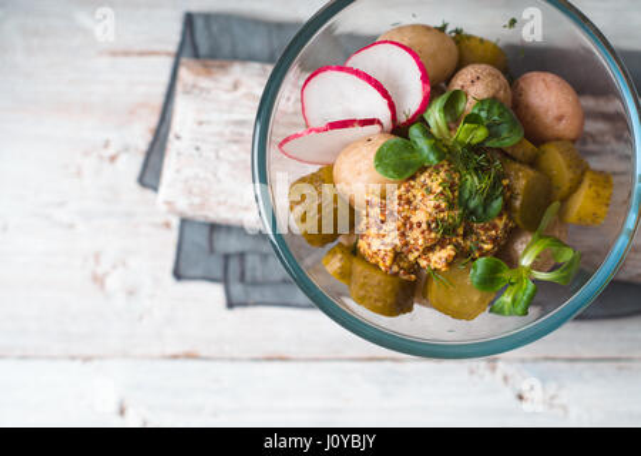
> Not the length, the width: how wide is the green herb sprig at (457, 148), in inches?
2 inches wide.
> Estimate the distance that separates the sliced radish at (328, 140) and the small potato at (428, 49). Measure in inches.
approx 2 inches
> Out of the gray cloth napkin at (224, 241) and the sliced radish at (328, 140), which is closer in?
The closer one is the sliced radish.
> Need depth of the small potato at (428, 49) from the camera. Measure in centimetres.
Estimated at 36 centimetres.
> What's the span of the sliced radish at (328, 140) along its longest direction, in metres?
Looks like 0.05 metres.
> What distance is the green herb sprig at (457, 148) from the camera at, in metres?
The green herb sprig at (457, 148) sits about 0.33 metres away.
